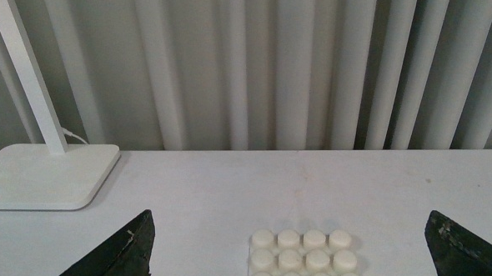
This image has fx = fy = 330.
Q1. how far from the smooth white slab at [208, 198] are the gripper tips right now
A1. The gap is 40.2 cm.

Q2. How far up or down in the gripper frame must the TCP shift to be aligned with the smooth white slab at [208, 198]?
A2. Move 24.6 cm down.

